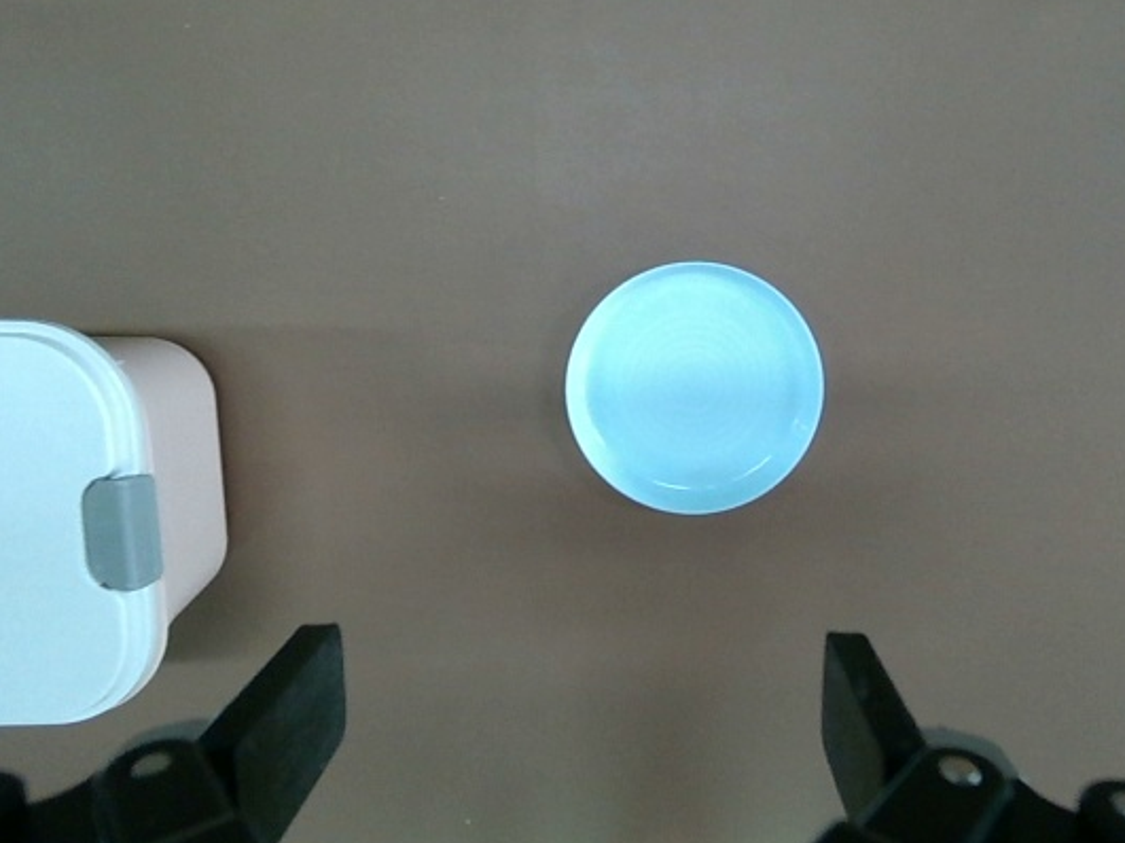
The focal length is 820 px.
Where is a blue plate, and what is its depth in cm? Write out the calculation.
Pixel: (693, 380)
Endpoints: (566, 388), (823, 388)
Apparent size = 823 - 566 = 257 px
Actual size: about 18.6 cm
Depth = focal length * actual size / apparent size = 820 * 18.6 / 257 = 59.3 cm
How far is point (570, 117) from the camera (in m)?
0.584
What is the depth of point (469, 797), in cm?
65.6
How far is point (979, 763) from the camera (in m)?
0.107
